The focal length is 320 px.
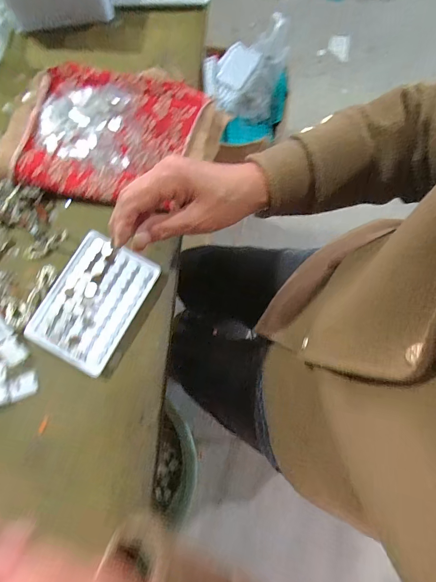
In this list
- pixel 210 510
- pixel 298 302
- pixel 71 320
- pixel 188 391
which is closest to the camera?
pixel 71 320

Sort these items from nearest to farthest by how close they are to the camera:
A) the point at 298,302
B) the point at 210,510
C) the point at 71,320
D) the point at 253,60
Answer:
the point at 71,320 < the point at 298,302 < the point at 253,60 < the point at 210,510

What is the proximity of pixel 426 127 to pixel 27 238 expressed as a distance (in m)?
0.42

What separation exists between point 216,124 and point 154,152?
0.08 meters

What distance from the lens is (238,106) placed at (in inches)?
33.60

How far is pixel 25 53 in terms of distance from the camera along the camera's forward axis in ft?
1.35

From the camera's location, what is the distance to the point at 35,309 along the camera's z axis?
1.161 ft

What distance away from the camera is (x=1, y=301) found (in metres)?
0.35

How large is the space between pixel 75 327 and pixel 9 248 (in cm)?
12.3

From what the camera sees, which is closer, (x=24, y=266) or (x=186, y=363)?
(x=24, y=266)

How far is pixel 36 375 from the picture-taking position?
0.34 metres

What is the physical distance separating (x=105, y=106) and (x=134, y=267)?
0.20 meters

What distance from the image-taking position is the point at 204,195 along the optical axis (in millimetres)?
262

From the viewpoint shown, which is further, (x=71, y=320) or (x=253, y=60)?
(x=253, y=60)

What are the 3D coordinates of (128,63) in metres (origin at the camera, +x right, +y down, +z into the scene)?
(-0.117, -0.299, 0.413)

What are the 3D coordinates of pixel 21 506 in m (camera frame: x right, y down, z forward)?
(-0.184, 0.201, 0.311)

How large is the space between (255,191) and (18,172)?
273 mm

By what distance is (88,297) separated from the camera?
34.9 cm

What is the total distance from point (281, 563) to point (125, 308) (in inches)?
35.33

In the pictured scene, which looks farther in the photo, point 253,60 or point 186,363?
point 253,60

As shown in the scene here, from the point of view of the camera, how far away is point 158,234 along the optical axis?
27.6 centimetres

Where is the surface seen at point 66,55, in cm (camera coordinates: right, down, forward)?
(-19.9, -31.0, 41.3)

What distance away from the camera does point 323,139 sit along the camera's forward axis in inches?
11.02
